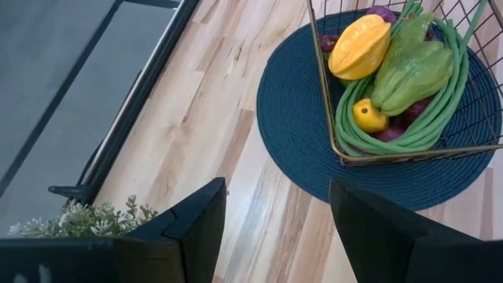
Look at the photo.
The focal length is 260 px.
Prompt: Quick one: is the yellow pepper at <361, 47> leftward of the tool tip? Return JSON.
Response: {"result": false}

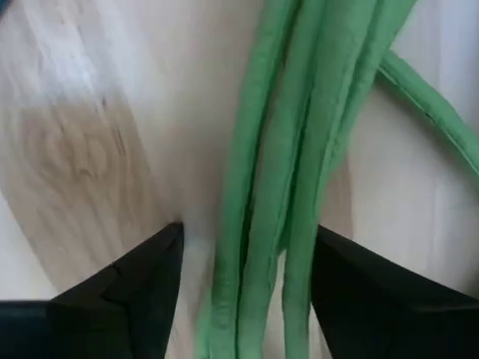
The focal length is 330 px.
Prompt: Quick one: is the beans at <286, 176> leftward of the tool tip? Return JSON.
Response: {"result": false}

